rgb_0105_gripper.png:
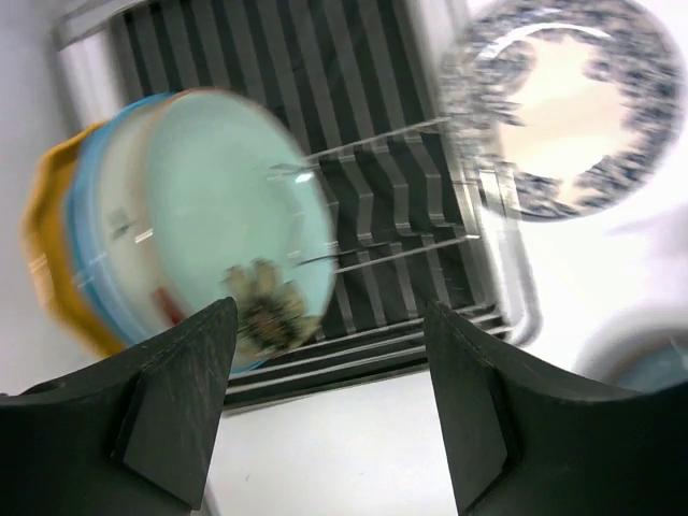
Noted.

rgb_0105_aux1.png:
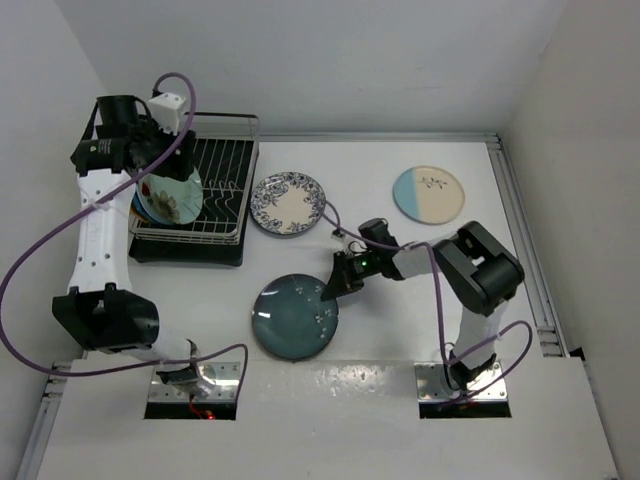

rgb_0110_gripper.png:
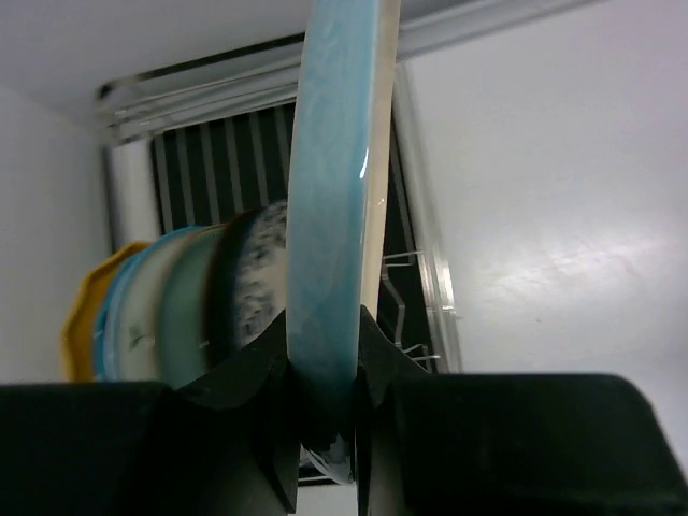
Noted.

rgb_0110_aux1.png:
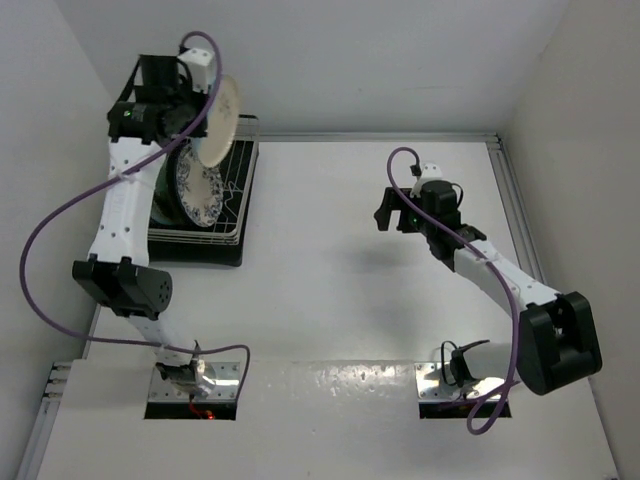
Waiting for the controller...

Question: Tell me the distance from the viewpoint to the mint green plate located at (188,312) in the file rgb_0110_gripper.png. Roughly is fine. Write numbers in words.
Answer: thirty-one centimetres

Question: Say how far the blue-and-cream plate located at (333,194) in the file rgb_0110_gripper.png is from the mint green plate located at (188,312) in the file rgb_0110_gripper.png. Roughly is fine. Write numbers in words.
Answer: twenty-seven centimetres

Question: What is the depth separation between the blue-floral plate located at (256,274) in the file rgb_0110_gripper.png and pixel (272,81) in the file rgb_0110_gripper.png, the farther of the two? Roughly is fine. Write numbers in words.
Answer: nineteen centimetres

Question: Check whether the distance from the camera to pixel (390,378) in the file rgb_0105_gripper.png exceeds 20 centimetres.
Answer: yes

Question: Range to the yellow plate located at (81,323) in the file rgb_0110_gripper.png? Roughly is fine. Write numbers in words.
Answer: thirty-two centimetres

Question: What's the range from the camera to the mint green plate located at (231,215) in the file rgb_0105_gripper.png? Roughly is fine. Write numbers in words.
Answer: thirty centimetres

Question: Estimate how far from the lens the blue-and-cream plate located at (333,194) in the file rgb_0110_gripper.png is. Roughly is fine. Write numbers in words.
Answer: eight centimetres

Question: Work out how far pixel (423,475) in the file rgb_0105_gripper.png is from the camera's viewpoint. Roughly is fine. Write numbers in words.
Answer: forty-four centimetres

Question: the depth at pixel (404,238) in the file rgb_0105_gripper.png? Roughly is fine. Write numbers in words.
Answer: thirty-eight centimetres

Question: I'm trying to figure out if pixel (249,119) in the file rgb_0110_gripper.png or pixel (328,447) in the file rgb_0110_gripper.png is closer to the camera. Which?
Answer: pixel (328,447) in the file rgb_0110_gripper.png

